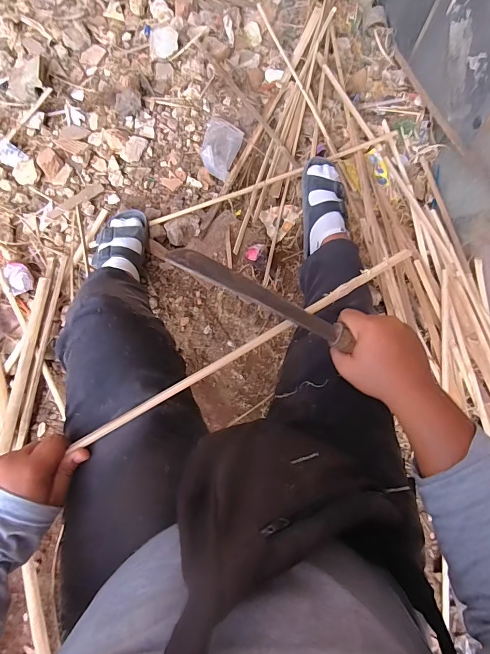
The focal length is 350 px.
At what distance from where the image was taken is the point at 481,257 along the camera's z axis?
0.80 m

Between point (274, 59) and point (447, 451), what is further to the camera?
point (274, 59)

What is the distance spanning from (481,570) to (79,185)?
1074 mm

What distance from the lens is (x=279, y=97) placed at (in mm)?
1022

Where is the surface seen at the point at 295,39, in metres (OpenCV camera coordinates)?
(0.161, -0.914, 1.117)

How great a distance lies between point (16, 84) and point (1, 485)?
1.25m

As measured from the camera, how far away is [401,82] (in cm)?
100.1

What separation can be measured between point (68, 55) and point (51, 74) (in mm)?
93

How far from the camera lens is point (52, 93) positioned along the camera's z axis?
3.433 feet

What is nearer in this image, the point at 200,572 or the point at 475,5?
the point at 200,572

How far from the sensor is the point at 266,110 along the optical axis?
101.4 centimetres

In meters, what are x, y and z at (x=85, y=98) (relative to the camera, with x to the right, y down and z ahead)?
(-0.475, -0.681, 1.046)

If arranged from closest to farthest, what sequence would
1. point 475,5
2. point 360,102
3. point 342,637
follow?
1. point 342,637
2. point 475,5
3. point 360,102

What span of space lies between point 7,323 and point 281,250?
67.5 cm

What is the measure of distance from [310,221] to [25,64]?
1058 mm

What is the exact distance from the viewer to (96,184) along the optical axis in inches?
37.17

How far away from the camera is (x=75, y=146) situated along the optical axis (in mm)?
964

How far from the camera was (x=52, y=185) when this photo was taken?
92.3 centimetres

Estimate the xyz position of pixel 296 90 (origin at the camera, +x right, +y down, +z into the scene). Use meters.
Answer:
(0.148, -0.679, 1.007)

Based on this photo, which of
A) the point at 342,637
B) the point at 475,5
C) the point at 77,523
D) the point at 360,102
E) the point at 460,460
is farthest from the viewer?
the point at 360,102

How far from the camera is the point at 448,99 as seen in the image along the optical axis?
2.681 ft

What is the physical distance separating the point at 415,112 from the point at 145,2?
0.96 metres

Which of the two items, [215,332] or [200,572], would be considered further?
[215,332]
